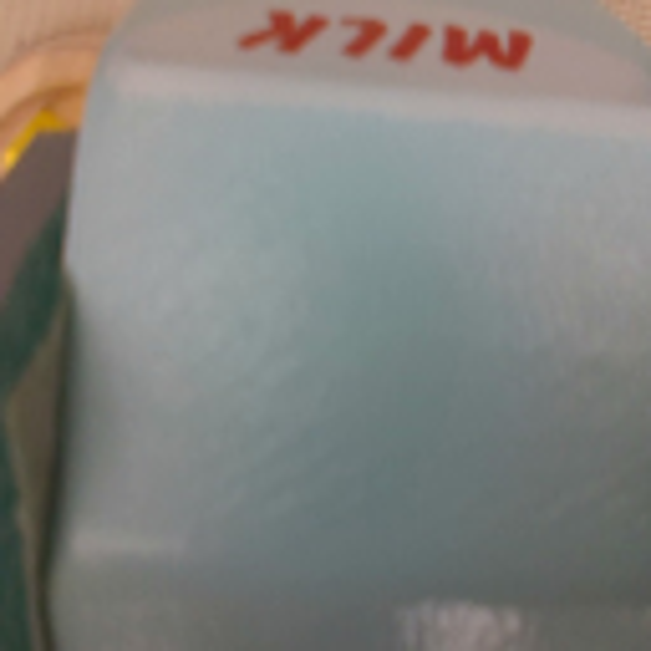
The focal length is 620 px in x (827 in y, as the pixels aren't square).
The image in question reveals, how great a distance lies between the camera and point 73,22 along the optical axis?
0.201 meters
